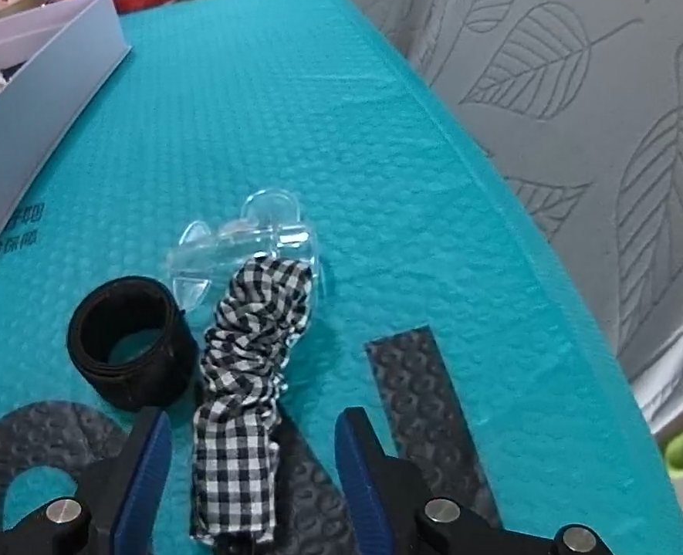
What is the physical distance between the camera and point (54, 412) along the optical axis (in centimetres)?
14.5

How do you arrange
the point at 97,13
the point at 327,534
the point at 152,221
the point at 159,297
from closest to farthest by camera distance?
the point at 327,534 → the point at 159,297 → the point at 152,221 → the point at 97,13

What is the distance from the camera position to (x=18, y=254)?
0.193m

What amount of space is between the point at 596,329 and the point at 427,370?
0.218 feet

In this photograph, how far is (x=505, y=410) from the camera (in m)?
0.144

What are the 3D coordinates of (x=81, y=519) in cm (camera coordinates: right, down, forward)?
(-4.3, 4.2, 6.5)

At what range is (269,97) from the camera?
0.262m

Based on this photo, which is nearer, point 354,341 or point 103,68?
point 354,341

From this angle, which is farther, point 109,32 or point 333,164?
point 109,32

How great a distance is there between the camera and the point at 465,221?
0.194m

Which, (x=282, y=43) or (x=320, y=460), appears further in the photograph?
(x=282, y=43)

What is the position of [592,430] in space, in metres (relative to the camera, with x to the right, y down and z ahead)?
(0.084, 0.048, 0.135)

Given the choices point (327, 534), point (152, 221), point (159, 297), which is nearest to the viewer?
point (327, 534)

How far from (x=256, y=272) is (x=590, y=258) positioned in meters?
0.247

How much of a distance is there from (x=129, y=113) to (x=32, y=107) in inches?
2.48

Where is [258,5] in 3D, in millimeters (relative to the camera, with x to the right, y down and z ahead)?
(-60, -228, 348)

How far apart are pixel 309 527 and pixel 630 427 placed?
10.9 centimetres

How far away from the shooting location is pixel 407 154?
8.73 inches

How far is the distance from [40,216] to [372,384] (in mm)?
187

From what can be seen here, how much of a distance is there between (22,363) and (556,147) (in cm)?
35.2

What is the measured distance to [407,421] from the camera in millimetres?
146

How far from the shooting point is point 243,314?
0.457 ft

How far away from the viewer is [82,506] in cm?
6.7
